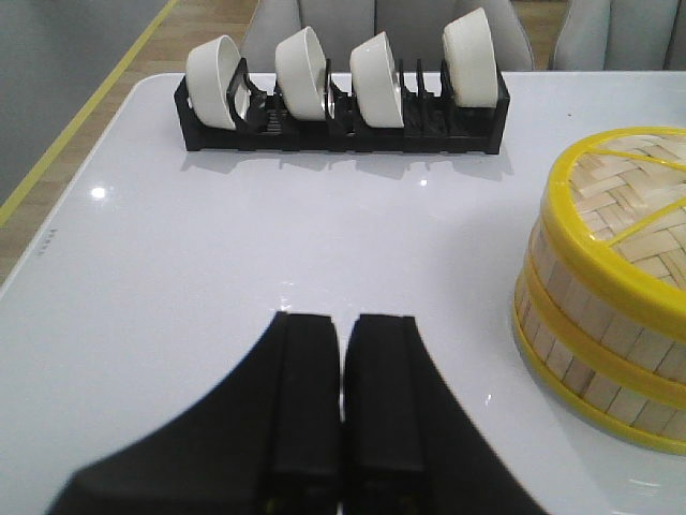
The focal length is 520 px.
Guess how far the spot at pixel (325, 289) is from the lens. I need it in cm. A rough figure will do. Depth: 51 centimetres.
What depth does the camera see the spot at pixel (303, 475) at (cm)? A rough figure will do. The depth is 7 centimetres.
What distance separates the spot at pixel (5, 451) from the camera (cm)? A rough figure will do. It's roughly 39 centimetres from the lens.
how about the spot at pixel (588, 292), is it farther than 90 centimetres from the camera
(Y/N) N.
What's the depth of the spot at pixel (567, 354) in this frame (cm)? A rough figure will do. The depth is 39 centimetres.
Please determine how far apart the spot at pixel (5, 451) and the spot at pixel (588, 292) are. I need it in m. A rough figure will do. ~0.44 metres
